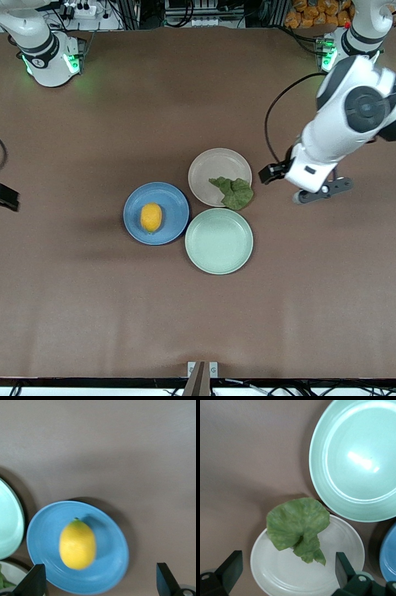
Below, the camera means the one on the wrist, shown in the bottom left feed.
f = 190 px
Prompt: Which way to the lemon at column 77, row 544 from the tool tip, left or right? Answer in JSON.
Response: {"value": "left"}

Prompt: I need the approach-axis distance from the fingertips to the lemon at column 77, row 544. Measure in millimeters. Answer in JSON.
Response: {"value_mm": 141}

